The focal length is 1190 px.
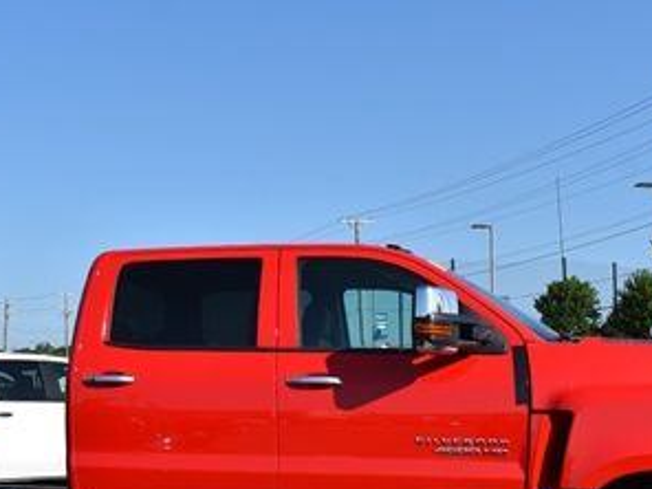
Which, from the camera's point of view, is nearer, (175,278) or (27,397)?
(175,278)

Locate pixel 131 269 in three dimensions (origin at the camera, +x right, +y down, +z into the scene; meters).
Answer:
(-1.05, 0.13, 6.37)

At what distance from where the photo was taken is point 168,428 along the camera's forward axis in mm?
5908

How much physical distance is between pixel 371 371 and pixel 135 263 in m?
1.45

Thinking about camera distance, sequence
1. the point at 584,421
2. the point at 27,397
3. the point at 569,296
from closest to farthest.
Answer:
1. the point at 584,421
2. the point at 27,397
3. the point at 569,296

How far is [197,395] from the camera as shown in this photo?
19.4 feet

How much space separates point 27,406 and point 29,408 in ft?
0.09

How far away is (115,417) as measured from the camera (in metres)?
5.97

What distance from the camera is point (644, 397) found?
5603 mm

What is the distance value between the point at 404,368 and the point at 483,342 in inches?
15.7

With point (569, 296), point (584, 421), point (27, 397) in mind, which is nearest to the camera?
point (584, 421)

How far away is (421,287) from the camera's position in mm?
5805

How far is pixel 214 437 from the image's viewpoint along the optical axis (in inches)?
231

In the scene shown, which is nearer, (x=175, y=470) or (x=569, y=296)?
(x=175, y=470)

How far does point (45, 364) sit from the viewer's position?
36.8ft

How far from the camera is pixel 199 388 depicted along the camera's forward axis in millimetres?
5927

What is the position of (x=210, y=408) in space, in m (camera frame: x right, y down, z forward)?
(-0.57, 0.82, 5.89)

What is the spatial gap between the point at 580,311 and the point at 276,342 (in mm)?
43469

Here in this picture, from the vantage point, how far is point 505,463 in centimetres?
569

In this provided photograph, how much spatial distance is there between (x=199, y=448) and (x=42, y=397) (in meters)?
5.40

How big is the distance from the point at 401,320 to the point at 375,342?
17 centimetres

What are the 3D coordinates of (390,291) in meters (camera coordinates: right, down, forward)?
(0.33, 0.24, 6.10)

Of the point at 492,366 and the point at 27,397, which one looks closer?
the point at 492,366
